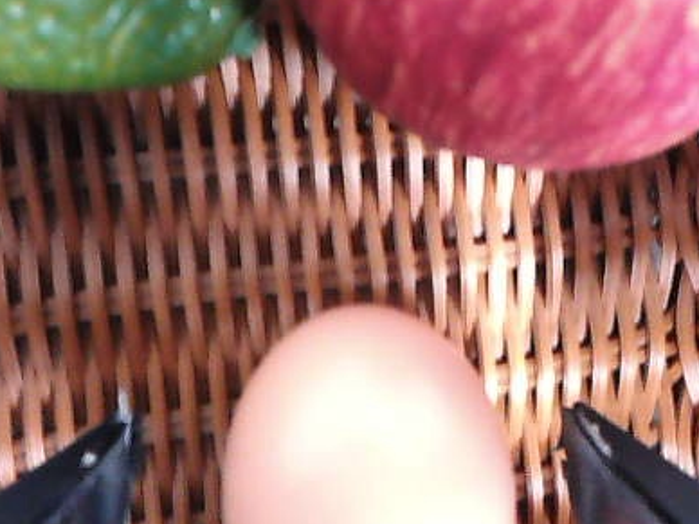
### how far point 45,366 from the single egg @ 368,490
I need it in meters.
Around 0.064 meters.

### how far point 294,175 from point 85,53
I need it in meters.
Around 0.046 meters.

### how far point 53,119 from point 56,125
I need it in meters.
Around 0.001 meters.

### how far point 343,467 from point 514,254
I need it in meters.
Around 0.054 meters.

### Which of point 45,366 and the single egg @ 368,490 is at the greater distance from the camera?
It would be point 45,366.

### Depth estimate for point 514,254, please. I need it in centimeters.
It's roughly 14.3 centimeters from the lens.

